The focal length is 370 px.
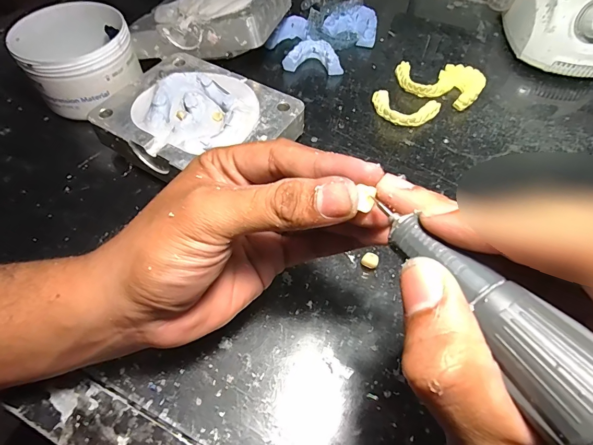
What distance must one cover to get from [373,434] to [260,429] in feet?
0.20

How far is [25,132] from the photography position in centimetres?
32.8

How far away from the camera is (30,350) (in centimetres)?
16.8

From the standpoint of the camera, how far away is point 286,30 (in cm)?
41.2

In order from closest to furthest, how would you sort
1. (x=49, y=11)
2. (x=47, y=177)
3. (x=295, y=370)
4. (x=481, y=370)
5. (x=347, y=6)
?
(x=481, y=370) → (x=295, y=370) → (x=47, y=177) → (x=49, y=11) → (x=347, y=6)

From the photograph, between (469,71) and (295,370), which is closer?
(295,370)

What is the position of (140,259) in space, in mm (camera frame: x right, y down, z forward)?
(-65, 16, 154)

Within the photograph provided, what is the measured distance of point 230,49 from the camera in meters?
0.34

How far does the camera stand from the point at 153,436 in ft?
0.66

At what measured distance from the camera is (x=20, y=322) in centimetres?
16.3

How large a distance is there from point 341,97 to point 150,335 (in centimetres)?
27.9

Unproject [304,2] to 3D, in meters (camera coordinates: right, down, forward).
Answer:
(0.010, -0.263, 0.441)

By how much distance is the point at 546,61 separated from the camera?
0.37 meters

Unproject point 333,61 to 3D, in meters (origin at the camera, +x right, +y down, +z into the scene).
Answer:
(0.038, -0.163, 0.372)

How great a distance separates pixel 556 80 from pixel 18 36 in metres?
0.51

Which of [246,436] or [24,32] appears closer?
[246,436]

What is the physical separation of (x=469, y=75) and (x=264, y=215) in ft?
1.02

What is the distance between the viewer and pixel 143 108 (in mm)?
296

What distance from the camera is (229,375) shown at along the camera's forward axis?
217 mm

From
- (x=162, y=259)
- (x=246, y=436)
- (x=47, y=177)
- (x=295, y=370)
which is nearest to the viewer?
(x=162, y=259)

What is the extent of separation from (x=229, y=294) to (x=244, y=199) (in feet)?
0.20

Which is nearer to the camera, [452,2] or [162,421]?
[162,421]

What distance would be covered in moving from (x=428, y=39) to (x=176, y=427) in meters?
0.44
